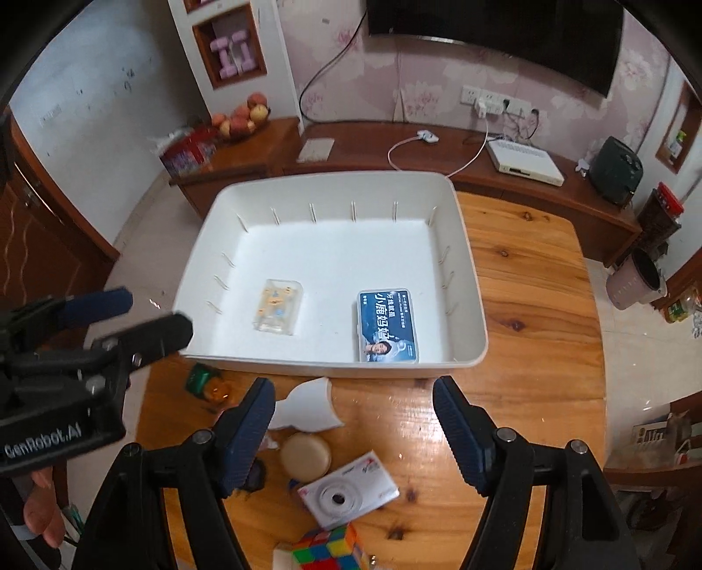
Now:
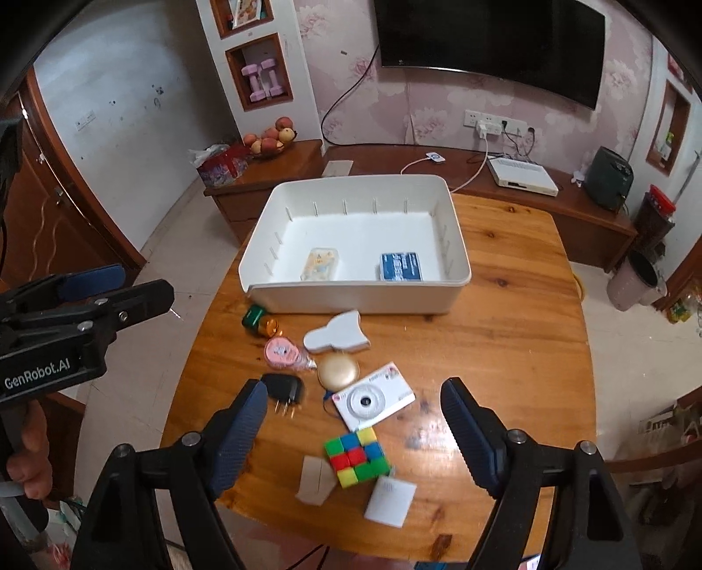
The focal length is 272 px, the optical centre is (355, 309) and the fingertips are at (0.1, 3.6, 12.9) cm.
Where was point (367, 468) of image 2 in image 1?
out of view
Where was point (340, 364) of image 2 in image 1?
[307, 450]
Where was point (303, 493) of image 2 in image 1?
out of view
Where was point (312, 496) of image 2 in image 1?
out of view
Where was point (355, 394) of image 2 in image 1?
[326, 491]
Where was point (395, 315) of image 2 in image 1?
[378, 380]
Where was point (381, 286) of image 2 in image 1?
[360, 368]
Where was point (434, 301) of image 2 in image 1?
[430, 372]
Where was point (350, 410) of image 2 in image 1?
[320, 506]
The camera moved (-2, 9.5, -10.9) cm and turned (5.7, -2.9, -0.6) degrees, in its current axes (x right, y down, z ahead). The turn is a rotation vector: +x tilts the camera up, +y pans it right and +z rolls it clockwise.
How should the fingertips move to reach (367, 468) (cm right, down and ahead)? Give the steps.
Match in image 1: out of view, so can't triangulate
Depth ≈ 23.9 cm
Right of the camera ≈ 1.3 cm
Down from the camera ≈ 15.9 cm
Offset = (right, down, depth) − fingertips = (1.3, 15.9, 23.9) − (0.1, 3.6, 12.9) = (1.2, 12.3, 11.0) cm
Is that point where the fingertips would close? no
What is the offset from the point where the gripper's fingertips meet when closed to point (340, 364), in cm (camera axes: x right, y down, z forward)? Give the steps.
Match in image 1: (307, 450)
Lens distortion: too large to triangulate
Depth ≈ 34.0 cm
Right of the camera = (x − centre x) × depth ÷ focal length = (340 − 355) × 34.0 ÷ 272 = -1.9 cm
Down from the camera = (y − centre y) × depth ÷ focal length = (364 − 309) × 34.0 ÷ 272 = 6.9 cm
Offset = (right, down, depth) − fingertips = (-1.9, 6.9, 34.0) − (0.1, 3.6, 12.9) = (-2.0, 3.3, 21.1) cm
Is that point where the fingertips would close? no
